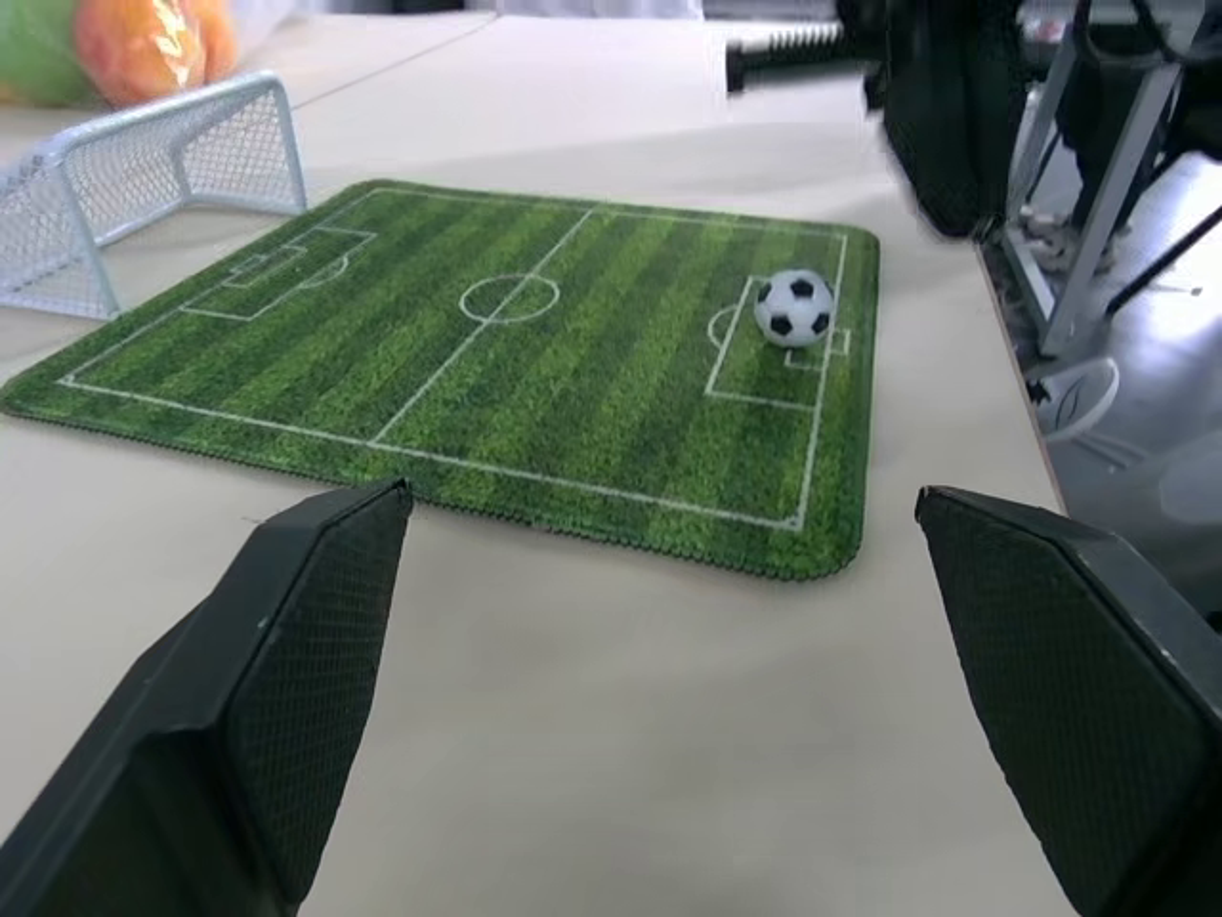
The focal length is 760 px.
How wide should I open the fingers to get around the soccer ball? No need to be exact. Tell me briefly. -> About 2 cm.
